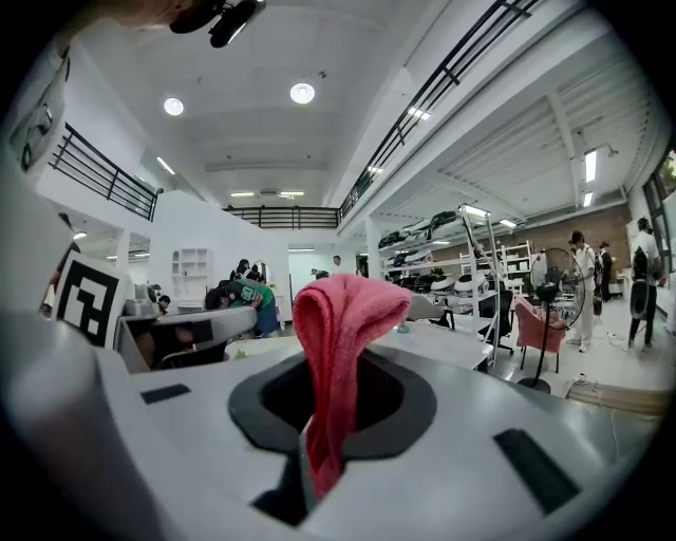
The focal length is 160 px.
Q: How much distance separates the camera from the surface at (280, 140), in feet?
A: 14.2
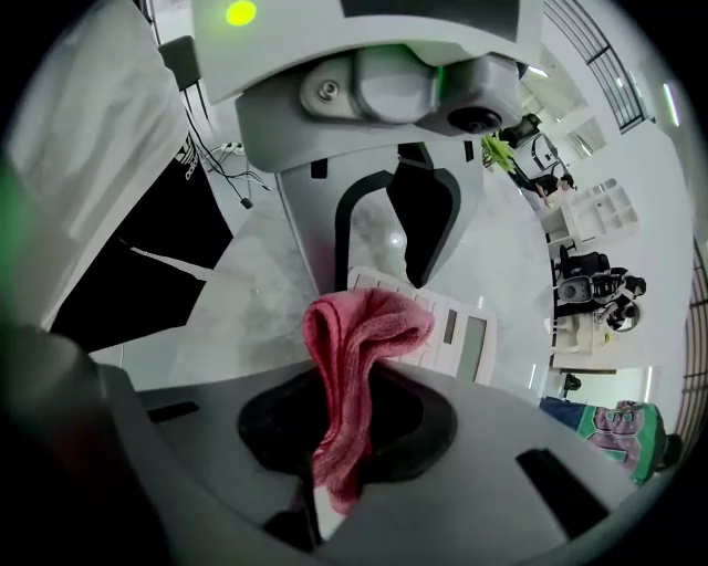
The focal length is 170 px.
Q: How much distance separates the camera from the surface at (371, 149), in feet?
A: 0.2
